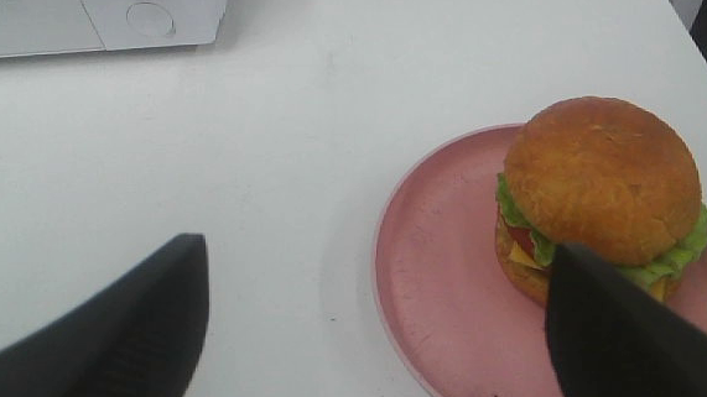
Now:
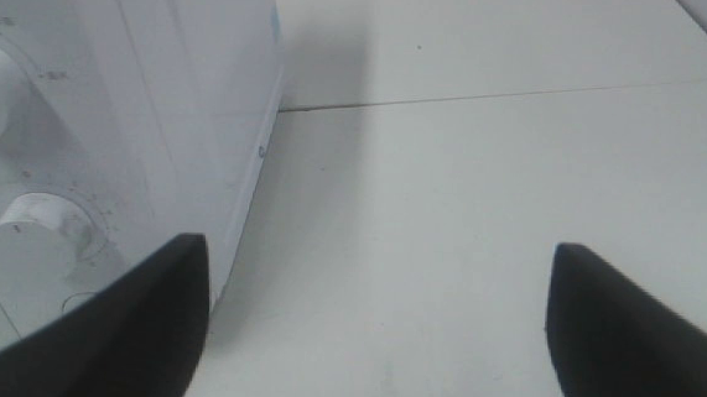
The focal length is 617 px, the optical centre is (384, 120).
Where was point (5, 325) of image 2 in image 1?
[88, 28]
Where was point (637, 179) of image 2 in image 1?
out of view
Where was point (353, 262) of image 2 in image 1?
[306, 4]
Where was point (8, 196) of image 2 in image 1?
out of view
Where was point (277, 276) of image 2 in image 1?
[257, 12]
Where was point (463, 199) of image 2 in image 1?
out of view
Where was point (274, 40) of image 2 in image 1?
out of view
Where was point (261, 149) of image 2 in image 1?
out of view
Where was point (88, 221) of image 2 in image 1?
out of view
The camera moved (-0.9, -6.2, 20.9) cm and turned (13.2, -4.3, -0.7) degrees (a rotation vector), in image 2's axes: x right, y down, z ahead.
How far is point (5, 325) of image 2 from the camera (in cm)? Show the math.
Same point in image 1: (88, 28)
Lens distortion: small
With the camera's turn undone = (88, 28) rotated by (-13.2, 4.3, 0.7) degrees = (146, 168)
Shift in y = 168 − 325 = -157 px
Pixels from centre = 168 − 120 = 48 px
Depth = (focal length × move down − pixels from centre × move ahead) / shift = (617 × (-6.2) − 48 × 20.9) / (-157) = (-3825.4 − 1003.2) / (-157) = -4828.6 / (-157) = 30.8 cm
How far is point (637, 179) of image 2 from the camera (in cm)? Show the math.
Same point in image 1: out of view, so can't triangulate
Estimated depth ≈ 41.9 cm
